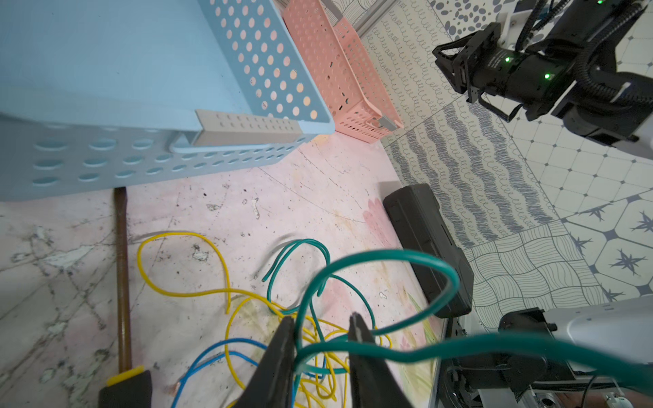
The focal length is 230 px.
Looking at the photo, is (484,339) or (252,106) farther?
(252,106)

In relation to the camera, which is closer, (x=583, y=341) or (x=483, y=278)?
(x=583, y=341)

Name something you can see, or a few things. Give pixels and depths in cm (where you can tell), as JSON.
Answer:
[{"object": "screwdriver", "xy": [121, 283], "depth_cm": 12.4}, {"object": "green cable", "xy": [388, 254]}]

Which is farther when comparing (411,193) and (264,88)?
(411,193)

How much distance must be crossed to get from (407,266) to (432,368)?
0.147 meters

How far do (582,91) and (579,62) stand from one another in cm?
3.7

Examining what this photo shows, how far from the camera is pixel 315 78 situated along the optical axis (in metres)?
0.430

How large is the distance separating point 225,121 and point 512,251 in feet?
2.386

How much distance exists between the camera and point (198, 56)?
23.9 cm

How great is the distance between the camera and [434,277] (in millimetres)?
412

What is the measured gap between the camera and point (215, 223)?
0.181 meters

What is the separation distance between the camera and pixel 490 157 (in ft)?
1.913

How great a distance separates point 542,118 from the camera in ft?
1.709

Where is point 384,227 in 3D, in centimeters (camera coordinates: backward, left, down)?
(-42.1, -11.4, 4.9)

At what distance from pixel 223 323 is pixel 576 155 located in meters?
0.729

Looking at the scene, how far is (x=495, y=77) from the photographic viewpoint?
1.118 feet

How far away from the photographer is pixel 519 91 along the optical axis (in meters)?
0.320

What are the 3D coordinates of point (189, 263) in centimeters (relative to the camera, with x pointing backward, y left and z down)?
(-15.5, 9.0, 4.1)
